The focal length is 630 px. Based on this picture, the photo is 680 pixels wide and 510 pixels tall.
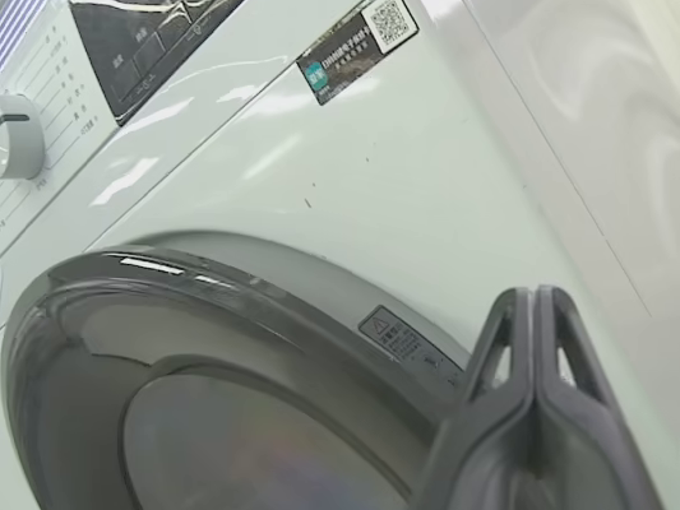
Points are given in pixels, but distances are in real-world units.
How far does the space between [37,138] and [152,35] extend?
128mm

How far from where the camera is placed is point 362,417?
309mm

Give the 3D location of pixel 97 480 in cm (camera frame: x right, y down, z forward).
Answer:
(-17.9, 17.2, 53.8)

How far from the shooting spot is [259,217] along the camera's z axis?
0.35 m

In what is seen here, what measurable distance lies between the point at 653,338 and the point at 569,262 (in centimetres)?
7.2

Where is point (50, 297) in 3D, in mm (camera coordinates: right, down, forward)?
(-155, 24, 398)

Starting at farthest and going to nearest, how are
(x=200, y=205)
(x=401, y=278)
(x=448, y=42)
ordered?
(x=200, y=205), (x=401, y=278), (x=448, y=42)

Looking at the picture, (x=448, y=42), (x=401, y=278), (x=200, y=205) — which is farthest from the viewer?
(x=200, y=205)

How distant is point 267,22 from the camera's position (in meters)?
0.31

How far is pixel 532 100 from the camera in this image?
30.1 cm

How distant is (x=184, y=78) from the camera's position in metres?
0.35

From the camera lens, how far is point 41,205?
457 millimetres

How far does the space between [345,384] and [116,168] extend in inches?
7.59

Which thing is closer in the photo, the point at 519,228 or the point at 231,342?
the point at 519,228

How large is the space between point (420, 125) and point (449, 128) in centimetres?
1.4

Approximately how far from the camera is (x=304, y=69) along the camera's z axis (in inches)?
11.86

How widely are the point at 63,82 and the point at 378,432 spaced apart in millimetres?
274

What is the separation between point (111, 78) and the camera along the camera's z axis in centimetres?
38.3

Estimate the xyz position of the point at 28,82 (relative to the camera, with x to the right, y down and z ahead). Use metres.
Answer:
(-0.181, -0.104, 0.434)

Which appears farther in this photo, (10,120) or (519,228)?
(10,120)

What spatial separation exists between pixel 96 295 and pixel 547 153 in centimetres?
24.6

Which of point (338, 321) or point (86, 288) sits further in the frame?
point (86, 288)

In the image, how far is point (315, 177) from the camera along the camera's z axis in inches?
12.62
